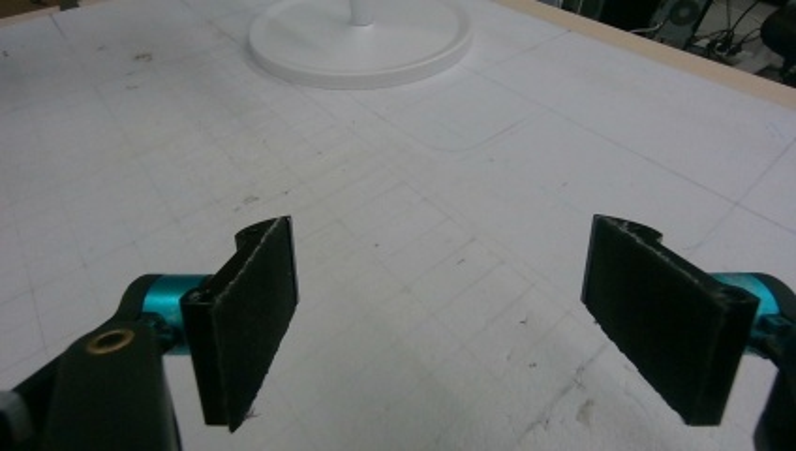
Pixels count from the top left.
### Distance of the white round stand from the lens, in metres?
0.357

